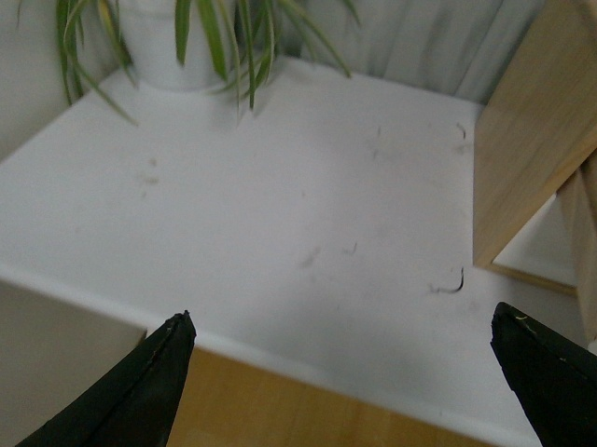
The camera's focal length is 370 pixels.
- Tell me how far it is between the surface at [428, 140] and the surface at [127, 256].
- Roughly 404 millimetres.
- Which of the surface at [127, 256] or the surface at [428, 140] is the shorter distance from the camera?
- The surface at [127, 256].
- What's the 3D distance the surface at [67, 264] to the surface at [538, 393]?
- Roughly 367 millimetres.
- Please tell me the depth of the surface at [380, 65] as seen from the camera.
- Roughly 583 millimetres.
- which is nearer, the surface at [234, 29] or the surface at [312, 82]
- The surface at [234, 29].
